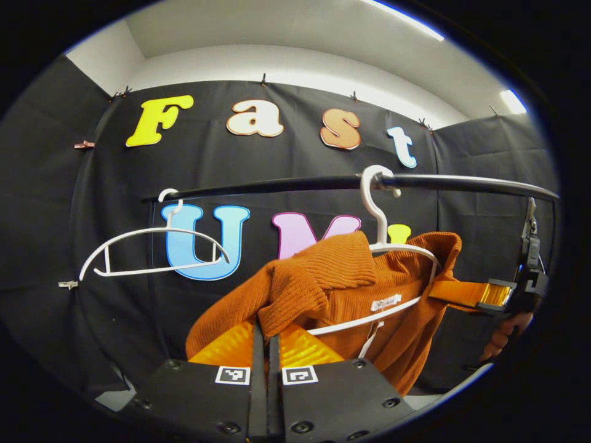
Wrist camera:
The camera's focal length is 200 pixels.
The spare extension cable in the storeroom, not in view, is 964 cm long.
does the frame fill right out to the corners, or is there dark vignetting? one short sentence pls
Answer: The corners are black, with the scene inside a rounded fisheye view.
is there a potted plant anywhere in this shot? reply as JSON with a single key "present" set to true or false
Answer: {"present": false}
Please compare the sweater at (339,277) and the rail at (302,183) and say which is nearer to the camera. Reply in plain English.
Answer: The sweater at (339,277) and the rail at (302,183) differ in depth, and the closer of them is the sweater.
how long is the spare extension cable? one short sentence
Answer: The spare extension cable is 964 cm long.
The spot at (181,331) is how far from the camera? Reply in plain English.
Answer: The depth of the spot at (181,331) is 59.9 cm.
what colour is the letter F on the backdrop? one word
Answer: Yellow
